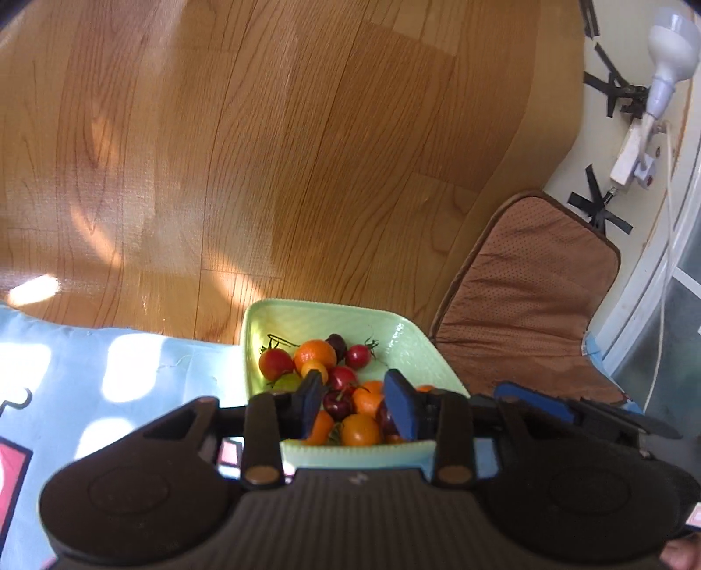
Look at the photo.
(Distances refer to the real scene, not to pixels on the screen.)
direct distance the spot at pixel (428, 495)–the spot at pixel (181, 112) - 0.299 m.
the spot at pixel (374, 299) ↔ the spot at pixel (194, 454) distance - 0.327 m.
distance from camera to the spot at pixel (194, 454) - 0.061 m.
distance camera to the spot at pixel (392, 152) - 0.272 m.
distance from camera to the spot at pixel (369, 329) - 0.340 m.
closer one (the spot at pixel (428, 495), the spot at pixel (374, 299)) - The spot at pixel (428, 495).
